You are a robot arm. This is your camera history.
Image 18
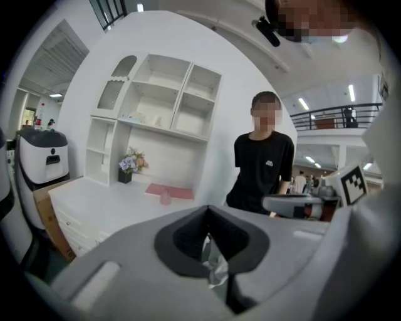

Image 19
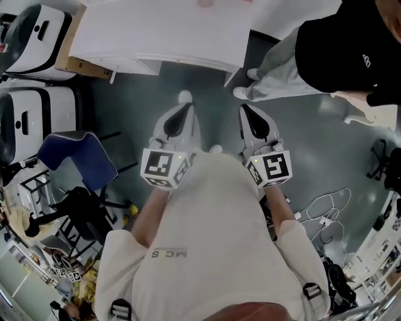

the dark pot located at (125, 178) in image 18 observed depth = 70.8cm
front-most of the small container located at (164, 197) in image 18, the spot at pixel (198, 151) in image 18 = the small container located at (164, 197) in image 18
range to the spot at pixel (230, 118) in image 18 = 104.8cm
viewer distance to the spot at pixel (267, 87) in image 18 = 118.8cm
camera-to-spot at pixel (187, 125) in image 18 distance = 93.2cm
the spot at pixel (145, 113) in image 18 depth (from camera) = 80.5cm
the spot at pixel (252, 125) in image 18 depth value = 115.4cm
